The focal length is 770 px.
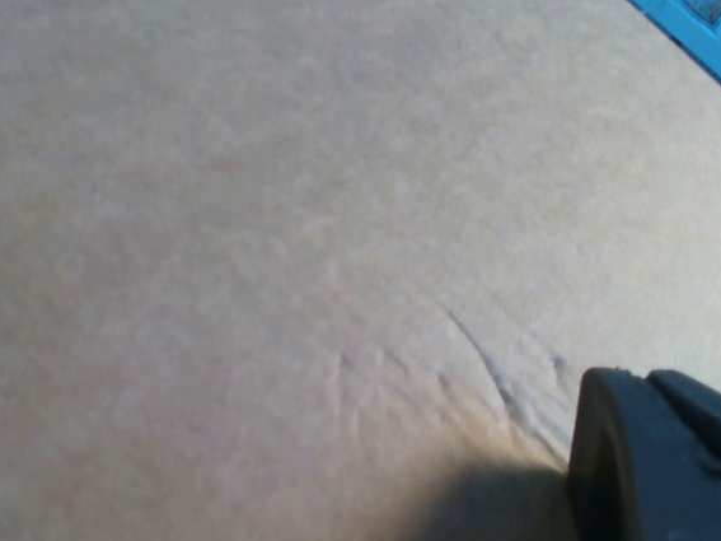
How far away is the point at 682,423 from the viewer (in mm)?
101

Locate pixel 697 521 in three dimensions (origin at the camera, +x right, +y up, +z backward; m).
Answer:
(0.034, -0.025, -0.079)

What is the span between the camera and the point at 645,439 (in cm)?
9.5

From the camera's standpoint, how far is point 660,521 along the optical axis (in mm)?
78

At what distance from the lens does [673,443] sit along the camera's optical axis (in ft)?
0.312

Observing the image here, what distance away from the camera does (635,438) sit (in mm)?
94

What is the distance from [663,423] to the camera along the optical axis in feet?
0.327

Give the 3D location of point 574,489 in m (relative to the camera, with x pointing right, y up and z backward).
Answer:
(0.031, -0.032, -0.114)

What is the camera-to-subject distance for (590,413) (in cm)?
10.8

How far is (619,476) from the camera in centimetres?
8.8

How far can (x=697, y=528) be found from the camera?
3.05 inches

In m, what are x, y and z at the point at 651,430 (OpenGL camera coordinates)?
(0.036, -0.020, -0.097)

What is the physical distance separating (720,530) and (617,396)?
33 mm
